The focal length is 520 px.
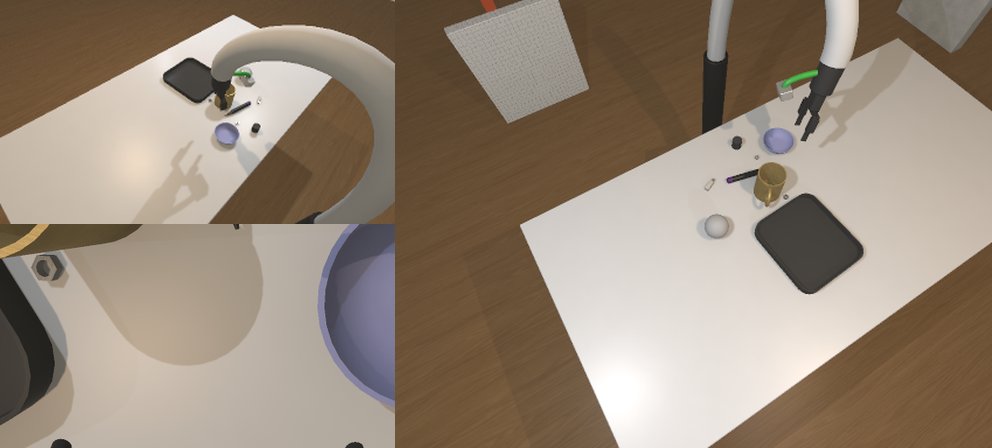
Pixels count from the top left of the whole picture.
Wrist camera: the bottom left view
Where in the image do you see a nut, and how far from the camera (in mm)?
(41,271), 282 mm

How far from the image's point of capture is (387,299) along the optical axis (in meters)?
0.24

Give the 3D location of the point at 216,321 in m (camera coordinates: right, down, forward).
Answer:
(0.010, -0.007, 0.266)

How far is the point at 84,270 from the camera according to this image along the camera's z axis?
0.28 meters

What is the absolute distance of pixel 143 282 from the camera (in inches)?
10.70

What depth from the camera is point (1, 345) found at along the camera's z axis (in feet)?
0.98

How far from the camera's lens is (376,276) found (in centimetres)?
23.6

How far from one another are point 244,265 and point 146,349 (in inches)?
2.74

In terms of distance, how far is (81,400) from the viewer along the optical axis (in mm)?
298

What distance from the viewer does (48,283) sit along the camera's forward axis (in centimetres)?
28.6

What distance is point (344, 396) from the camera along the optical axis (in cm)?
25.7

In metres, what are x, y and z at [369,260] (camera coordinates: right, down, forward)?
(0.078, -0.034, 0.233)
